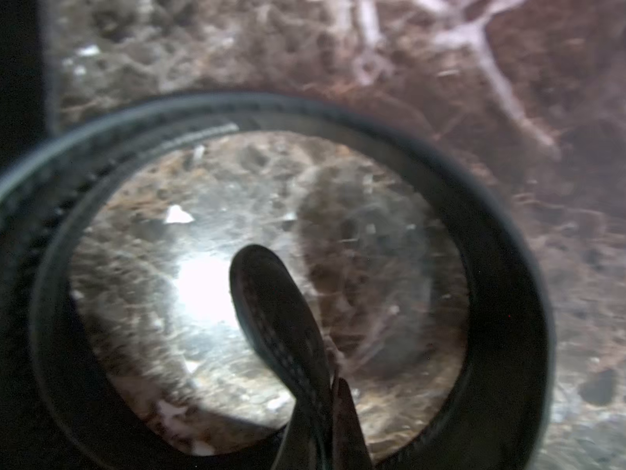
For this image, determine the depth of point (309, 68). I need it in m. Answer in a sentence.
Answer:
It's 0.079 m away.
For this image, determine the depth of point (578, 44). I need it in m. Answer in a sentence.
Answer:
It's 0.075 m away.
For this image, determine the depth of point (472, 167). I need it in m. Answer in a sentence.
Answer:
It's 0.083 m away.
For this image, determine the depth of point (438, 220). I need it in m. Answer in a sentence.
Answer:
It's 0.088 m away.
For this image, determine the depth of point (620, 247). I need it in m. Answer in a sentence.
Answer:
It's 0.088 m away.
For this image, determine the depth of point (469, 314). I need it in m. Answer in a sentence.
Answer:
It's 0.095 m away.
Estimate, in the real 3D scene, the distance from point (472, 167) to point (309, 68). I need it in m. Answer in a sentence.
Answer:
That's roughly 0.058 m.
